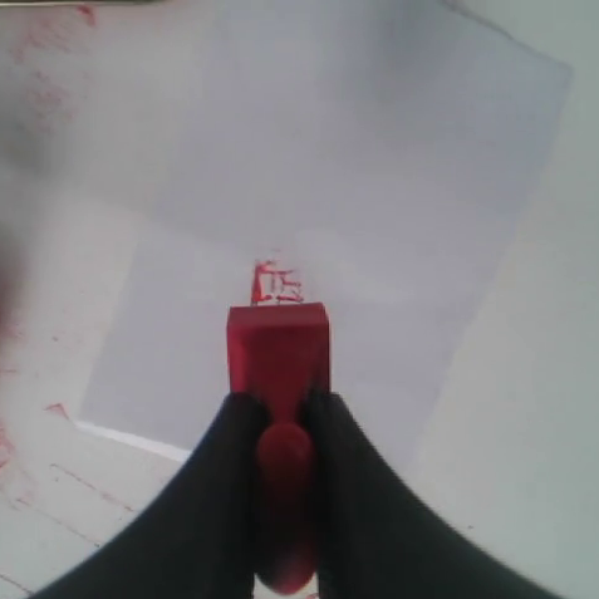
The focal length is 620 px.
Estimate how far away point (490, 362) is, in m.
0.206
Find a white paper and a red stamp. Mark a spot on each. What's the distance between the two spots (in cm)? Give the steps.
White paper: pixel (366, 145), depth ≈ 18.7 cm
Red stamp: pixel (276, 285), depth ≈ 19.0 cm
Offset in the image plane ≈ 5.0 cm
Depth offset = 19.0 − 18.7 = 0.3 cm
Distance = √(offset in the image plane² + depth offset²) = √(5.0² + 0.3²) = 5.0 cm
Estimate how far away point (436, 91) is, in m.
0.187
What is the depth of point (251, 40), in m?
0.176
